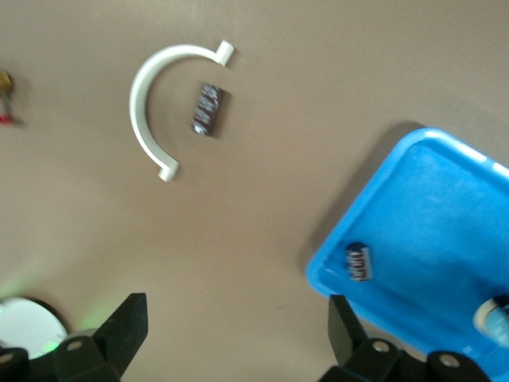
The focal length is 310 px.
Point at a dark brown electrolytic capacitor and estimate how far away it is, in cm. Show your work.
Position in the image: (209, 101)
Edges: (199, 134), (214, 86)
Span in pixels = √((214 - 199)² + (134 - 86)²) = 50 px
Physical span ≈ 6.2 cm
Depth = focal length · physical span / span in pixels = 310 · 6.2 / 50 = 38.4 cm
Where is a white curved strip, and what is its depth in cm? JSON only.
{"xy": [149, 71], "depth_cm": 39.3}
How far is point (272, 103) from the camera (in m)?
0.397
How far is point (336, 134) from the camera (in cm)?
39.5
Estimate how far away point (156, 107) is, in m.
0.426
